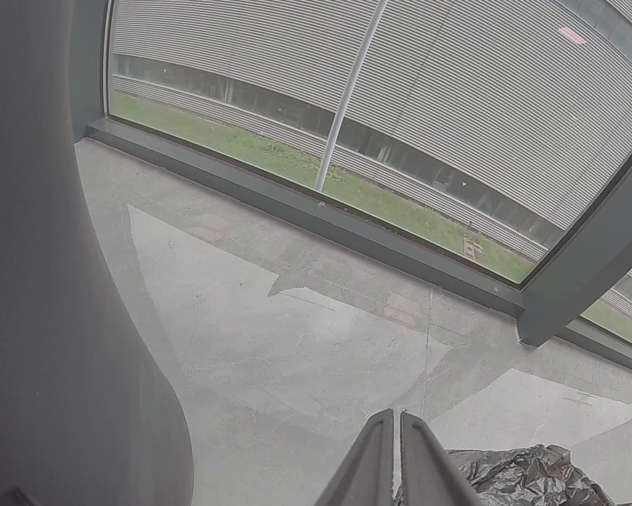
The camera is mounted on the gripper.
The point at (498, 259) lies at roughly 61.1 cm from the camera.
The z-distance from the camera to the point at (565, 168) is 42.5 cm.
As far as I can tell, the point at (540, 213) is 50.2 cm from the camera.
